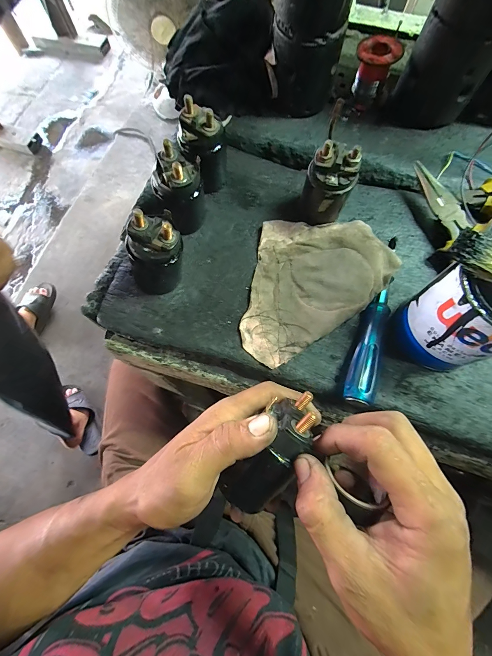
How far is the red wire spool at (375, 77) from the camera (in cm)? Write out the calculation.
Edges: (394, 37), (356, 110)
Real span ≈ 10.2 cm
Span in the image = √((394 − 356)² + (110 − 37)²) = 82 px
Focal length ≈ 290 px
Distance from the camera = focal length × real span ÷ span in the image = 290 × 10.2 ÷ 82 = 36.1 cm
